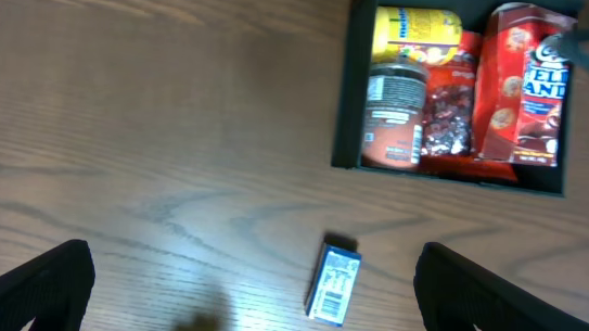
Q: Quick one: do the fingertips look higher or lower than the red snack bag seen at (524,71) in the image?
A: Lower
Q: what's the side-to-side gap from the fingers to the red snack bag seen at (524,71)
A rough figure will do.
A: Right 246 mm
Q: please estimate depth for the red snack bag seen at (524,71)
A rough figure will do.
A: 312 mm
